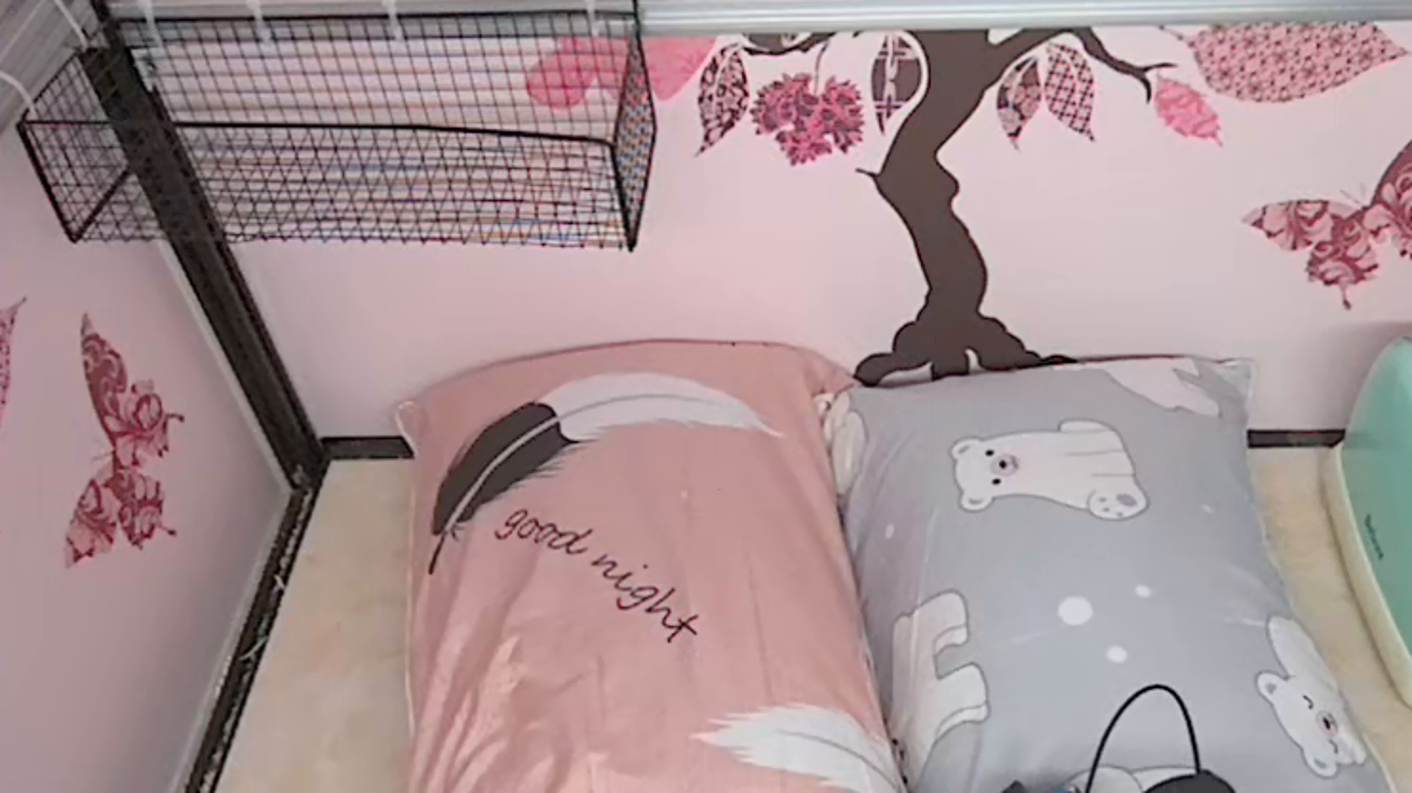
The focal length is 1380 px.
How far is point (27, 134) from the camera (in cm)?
83.3
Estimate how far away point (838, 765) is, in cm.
87.4
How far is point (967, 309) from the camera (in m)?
1.189
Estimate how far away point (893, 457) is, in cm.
106.2
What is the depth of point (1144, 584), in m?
0.927
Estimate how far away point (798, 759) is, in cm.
86.7
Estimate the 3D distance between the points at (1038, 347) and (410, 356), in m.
0.553
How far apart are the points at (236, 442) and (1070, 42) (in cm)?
77.2
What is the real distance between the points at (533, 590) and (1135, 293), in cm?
57.5
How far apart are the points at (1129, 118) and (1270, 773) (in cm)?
51.8
